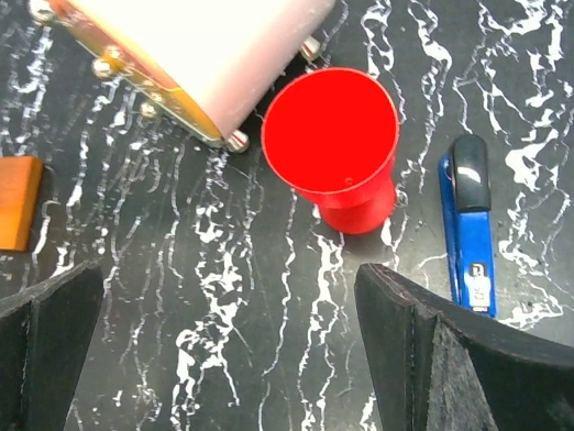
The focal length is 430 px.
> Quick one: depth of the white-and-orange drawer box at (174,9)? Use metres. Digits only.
0.273
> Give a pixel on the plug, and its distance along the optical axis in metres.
can't see any plug
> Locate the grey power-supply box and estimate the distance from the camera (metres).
no grey power-supply box in this image
